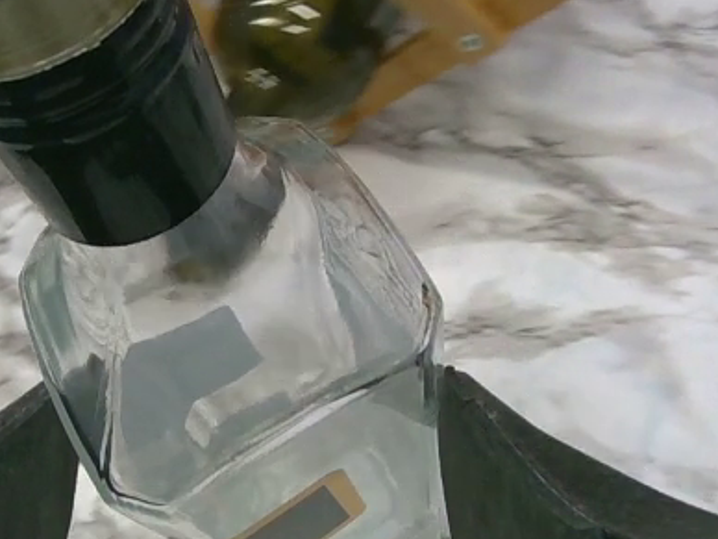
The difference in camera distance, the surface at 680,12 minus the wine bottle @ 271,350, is 300 millimeters.
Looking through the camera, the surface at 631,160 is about 363 millimeters away.
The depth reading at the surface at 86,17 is 66 millimeters.
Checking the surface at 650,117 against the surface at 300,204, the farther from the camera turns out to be the surface at 650,117.
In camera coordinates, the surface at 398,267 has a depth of 125 millimeters.
